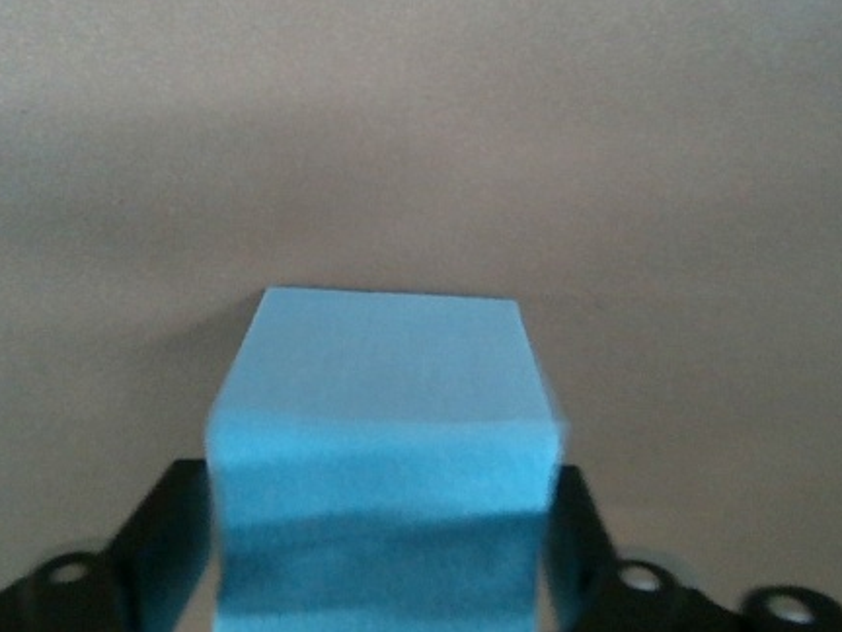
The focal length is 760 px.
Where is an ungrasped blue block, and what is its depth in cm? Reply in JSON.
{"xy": [384, 443], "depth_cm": 13.0}
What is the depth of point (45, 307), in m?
0.17
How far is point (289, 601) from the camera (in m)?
0.14
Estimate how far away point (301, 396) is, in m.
0.14
